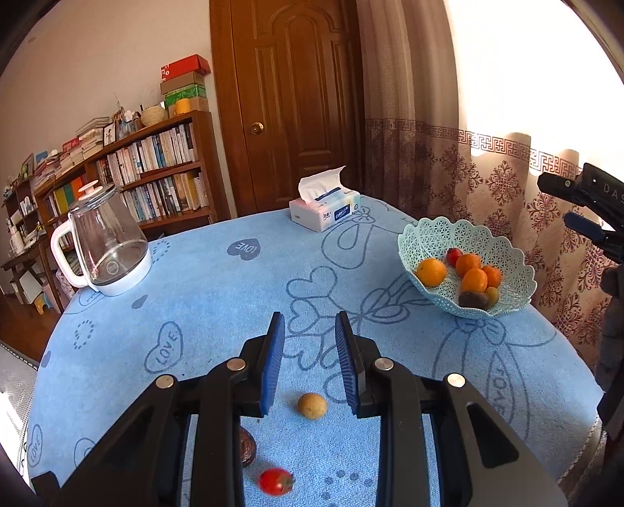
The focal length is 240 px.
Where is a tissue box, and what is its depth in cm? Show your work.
Pixel: (336, 203)
Edges: (291, 217), (343, 186)
Size in the image = √((343 − 291)² + (217 − 186)²) = 61 px
Actual size ≈ 12.9 cm
Distance from the camera = focal length × actual size / size in the image = 240 × 12.9 / 61 = 50.8 cm
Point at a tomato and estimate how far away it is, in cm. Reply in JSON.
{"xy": [453, 254], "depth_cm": 32.4}
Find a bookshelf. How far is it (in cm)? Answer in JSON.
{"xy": [172, 222], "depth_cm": 127.5}
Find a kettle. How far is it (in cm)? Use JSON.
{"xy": [109, 240], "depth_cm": 31.9}
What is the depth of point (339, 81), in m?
1.070
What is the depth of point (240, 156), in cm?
125.3
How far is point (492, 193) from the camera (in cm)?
57.4
